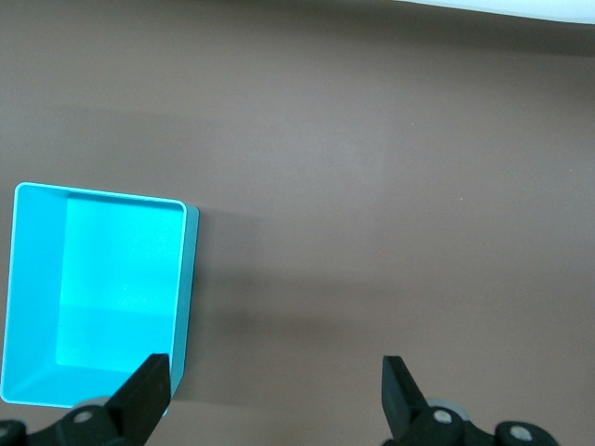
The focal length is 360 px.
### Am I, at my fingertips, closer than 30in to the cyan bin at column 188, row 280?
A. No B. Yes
B. Yes

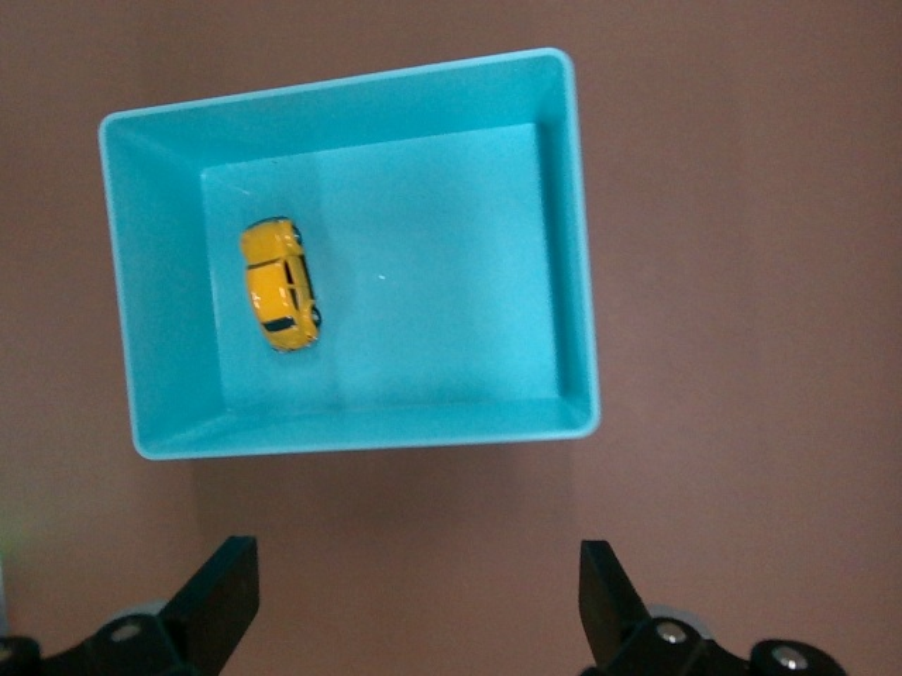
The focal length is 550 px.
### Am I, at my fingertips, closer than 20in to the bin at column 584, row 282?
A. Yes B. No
A. Yes

